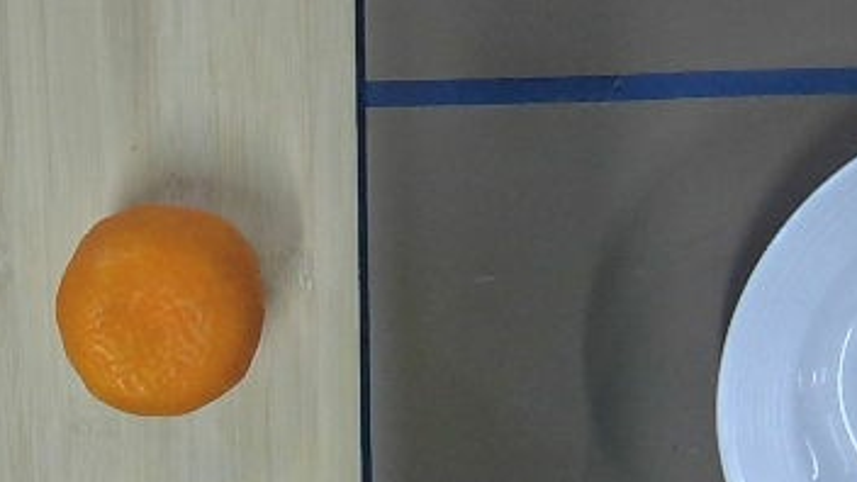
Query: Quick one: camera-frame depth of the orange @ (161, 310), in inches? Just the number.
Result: 12.7
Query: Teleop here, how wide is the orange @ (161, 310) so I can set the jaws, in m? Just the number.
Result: 0.060
